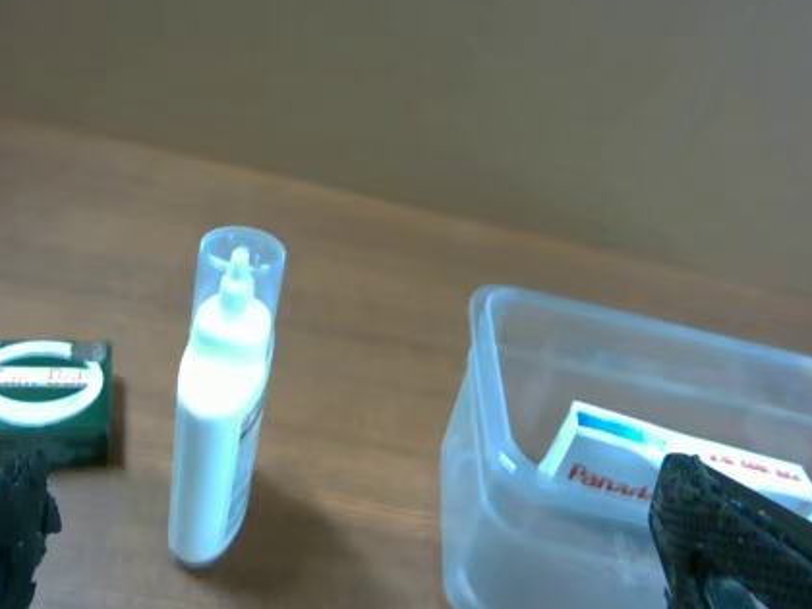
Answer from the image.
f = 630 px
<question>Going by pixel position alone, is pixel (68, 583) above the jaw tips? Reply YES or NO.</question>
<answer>NO.</answer>
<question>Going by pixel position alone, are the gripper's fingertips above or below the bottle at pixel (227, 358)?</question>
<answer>Below.</answer>
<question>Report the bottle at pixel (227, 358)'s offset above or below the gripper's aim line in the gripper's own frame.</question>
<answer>Down: 0.050 metres.</answer>
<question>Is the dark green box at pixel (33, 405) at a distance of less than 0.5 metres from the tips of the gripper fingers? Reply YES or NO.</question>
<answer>YES.</answer>
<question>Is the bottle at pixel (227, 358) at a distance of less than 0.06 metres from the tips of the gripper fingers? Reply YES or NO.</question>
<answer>NO.</answer>
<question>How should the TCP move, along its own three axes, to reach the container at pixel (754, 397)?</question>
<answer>Right: 0.205 metres, down: 0.130 metres, forward: 0.186 metres.</answer>
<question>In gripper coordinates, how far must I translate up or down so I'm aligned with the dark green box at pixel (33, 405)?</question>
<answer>Down: 0.106 metres.</answer>
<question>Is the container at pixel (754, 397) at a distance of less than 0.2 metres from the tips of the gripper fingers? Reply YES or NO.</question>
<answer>NO.</answer>
